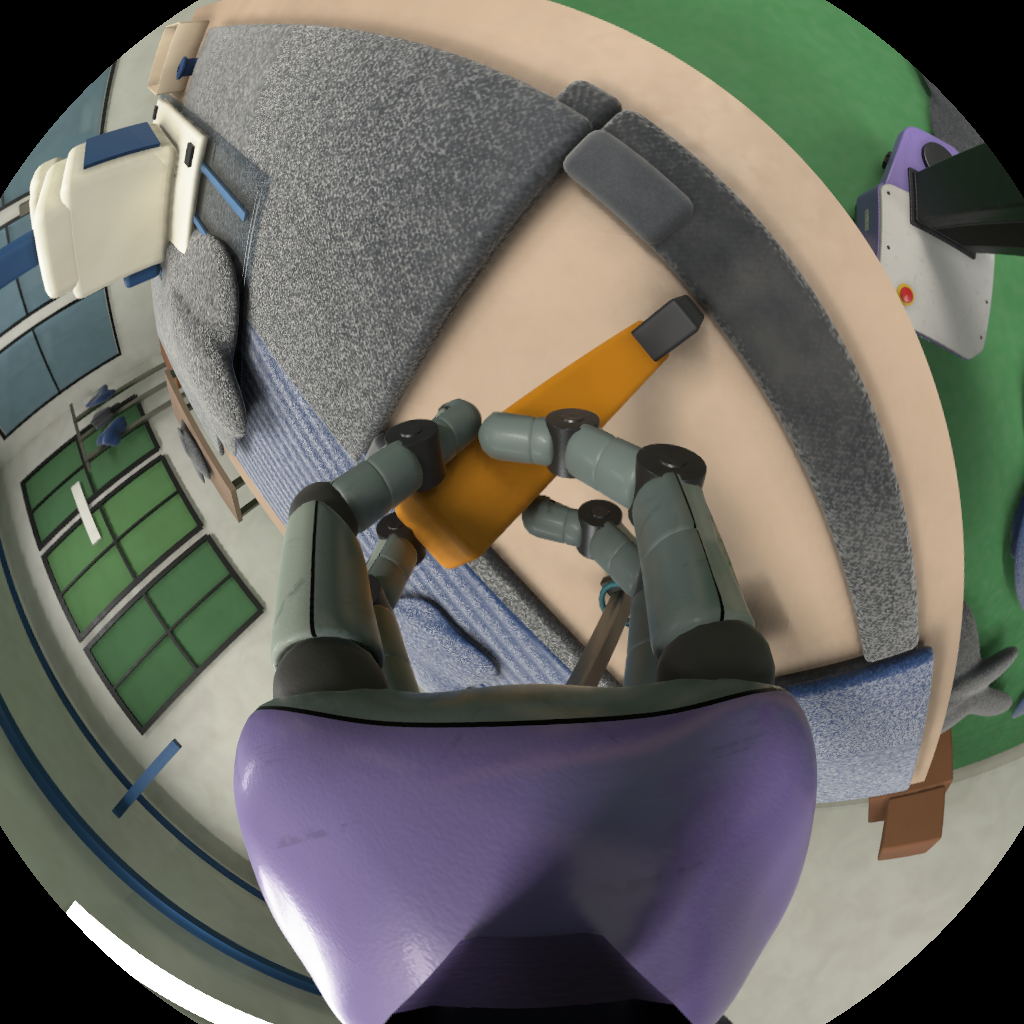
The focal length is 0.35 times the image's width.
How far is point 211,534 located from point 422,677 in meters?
3.974

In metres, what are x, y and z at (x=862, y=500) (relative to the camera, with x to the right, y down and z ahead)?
(0.288, -0.009, 0.198)

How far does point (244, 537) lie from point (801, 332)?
469.1 cm

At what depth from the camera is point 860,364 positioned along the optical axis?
0.167m

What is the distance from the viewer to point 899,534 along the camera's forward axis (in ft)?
0.604

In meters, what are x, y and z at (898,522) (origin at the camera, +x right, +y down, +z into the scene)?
(0.330, 0.009, 0.181)

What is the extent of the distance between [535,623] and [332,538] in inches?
20.24

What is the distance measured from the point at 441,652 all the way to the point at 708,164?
86.8 centimetres

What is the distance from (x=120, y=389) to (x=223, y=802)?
5.073 m

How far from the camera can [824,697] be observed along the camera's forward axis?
0.295 m

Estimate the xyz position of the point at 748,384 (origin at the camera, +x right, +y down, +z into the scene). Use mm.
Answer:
(189, -102, 234)

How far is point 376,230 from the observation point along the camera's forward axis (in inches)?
10.86

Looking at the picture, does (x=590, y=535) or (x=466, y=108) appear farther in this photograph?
(x=466, y=108)

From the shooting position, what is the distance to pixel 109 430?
7.218 ft

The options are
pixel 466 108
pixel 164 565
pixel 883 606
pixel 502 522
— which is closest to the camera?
pixel 502 522

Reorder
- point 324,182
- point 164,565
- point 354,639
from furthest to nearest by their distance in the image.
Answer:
point 164,565, point 324,182, point 354,639

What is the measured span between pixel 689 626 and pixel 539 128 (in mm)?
320

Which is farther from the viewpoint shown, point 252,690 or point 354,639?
point 252,690

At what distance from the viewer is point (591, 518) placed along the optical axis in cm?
12.3

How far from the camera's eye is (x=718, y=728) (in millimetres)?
29

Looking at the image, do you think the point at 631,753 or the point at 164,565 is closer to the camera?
the point at 631,753

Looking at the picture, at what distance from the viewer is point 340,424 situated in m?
0.502

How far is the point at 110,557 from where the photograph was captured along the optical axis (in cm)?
224.7
